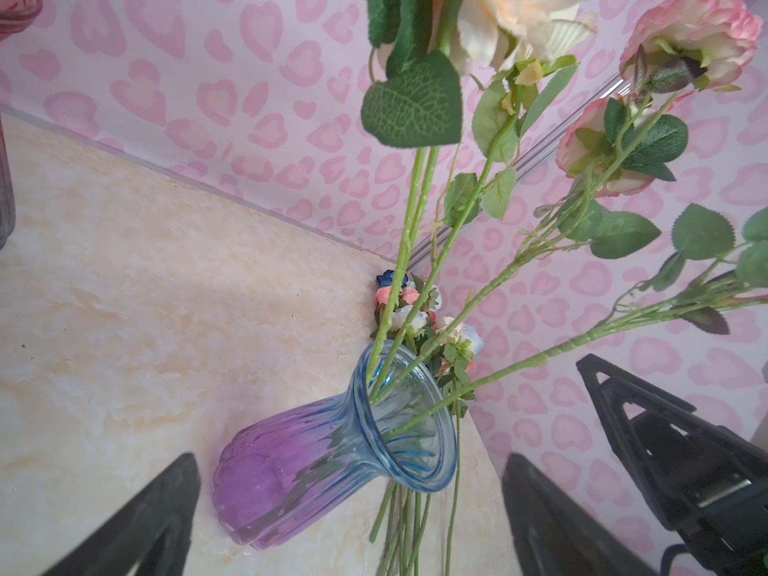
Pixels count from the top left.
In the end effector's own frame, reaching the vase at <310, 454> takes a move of 1.1in left, 5.2in down and 4.3in forward.
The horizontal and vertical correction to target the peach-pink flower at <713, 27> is 9.7in right and 5.4in up.
